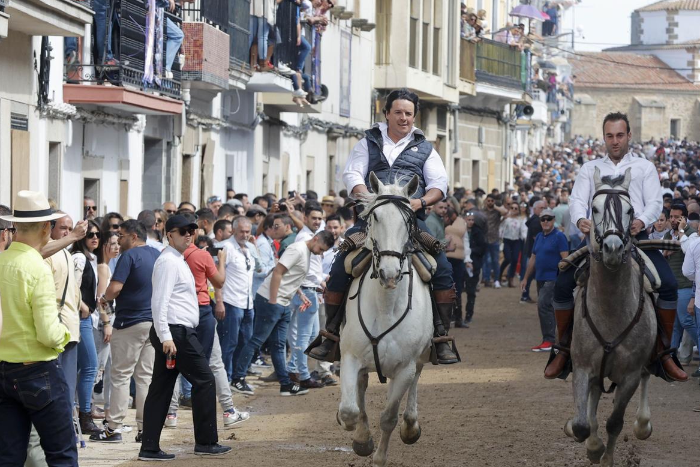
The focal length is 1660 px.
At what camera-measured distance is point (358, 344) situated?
1084 centimetres

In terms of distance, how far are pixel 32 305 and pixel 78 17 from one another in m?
11.3

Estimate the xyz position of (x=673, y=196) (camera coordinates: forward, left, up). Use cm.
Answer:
(2641, -519, 59)

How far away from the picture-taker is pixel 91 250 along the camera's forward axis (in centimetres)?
1348

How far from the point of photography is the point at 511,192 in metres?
49.5

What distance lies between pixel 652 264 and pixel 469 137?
139ft

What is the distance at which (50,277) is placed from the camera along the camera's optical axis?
322 inches

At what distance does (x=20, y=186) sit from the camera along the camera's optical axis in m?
19.6

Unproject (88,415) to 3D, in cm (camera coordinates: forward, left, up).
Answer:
(1348, 211, -147)

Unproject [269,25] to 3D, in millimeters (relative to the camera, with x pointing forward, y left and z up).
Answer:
(29403, 1422, 3661)

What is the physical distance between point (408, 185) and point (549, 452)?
336cm

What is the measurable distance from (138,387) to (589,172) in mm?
4351

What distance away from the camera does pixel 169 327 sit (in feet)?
40.6

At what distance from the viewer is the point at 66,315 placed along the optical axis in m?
10.5

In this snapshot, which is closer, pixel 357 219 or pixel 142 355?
pixel 357 219

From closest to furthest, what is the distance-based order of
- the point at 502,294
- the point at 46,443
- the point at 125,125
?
the point at 46,443, the point at 125,125, the point at 502,294

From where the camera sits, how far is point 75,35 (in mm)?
19231

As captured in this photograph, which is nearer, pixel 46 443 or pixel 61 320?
pixel 46 443

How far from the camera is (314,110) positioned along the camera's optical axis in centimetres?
3360

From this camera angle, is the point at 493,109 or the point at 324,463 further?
the point at 493,109

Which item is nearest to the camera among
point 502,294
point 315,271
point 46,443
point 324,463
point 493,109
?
point 46,443

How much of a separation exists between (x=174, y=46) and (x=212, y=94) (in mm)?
4242

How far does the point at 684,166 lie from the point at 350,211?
5229 cm
